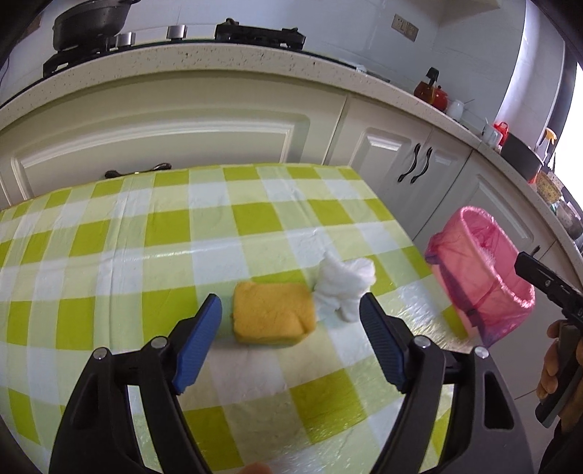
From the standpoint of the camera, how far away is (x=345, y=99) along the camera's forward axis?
0.35m

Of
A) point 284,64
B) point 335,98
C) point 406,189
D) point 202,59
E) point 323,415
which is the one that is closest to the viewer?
point 323,415

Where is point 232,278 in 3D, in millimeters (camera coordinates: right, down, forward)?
(-59, 41, 217)

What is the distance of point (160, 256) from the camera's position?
21.1 centimetres

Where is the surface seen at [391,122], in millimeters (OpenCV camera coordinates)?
(220, -251, 415)

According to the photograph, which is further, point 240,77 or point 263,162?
point 263,162

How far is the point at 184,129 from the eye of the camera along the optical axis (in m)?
0.30

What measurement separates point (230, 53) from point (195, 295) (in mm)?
296

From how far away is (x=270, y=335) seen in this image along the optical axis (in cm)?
16.3

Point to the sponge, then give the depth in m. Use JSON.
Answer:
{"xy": [273, 317], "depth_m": 0.169}

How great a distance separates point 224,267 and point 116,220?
163 mm

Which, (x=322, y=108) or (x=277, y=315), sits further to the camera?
(x=322, y=108)

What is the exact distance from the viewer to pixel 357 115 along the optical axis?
383 mm

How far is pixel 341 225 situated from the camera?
1.027ft

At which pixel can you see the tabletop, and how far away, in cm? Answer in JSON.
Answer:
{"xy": [109, 232], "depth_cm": 21.0}

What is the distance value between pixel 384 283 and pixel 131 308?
279 mm

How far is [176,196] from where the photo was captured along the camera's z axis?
0.28 metres

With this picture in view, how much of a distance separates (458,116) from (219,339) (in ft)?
3.73

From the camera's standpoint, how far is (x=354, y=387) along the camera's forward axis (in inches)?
6.48
